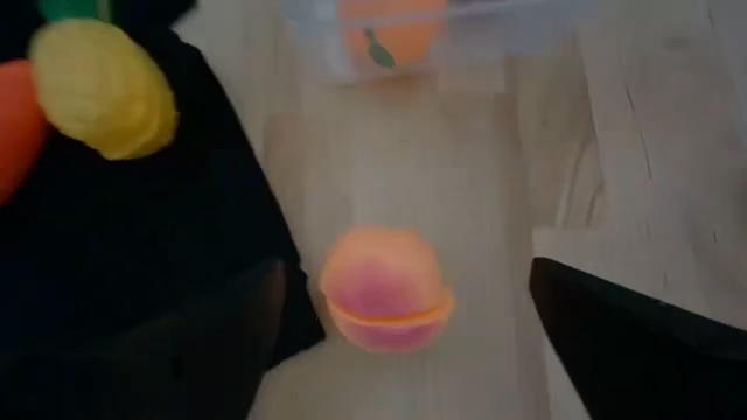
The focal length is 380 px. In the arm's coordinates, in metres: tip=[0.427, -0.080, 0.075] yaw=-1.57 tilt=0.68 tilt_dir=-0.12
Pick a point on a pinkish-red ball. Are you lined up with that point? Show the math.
Pinkish-red ball: pixel (386, 289)
Going straight down, the gripper lands at: (390, 295)
Error right in the image ≈ -0.002 m
Error up in the image ≈ 0.002 m
Image right, in the arm's axes = (cos(yaw), sin(yaw)) = (cos(-1.57), sin(-1.57)) = (0.001, -1.000)
Image up, in the arm's axes = (-sin(yaw), cos(yaw)) = (1.000, 0.001)
Move = error right × image right + error up × image up = -0.002 × (0.001, -1.000) + 0.002 × (1.000, 0.001) = (0.002, 0.002) m
Target = tip + move = (0.427, -0.080) + (0.002, 0.002) = (0.429, -0.078) m
Distance to move = √(0.002² + 0.002²) = 0.003 m
Lined up (within 0.02 m)? 0.003 < 0.02, so yes
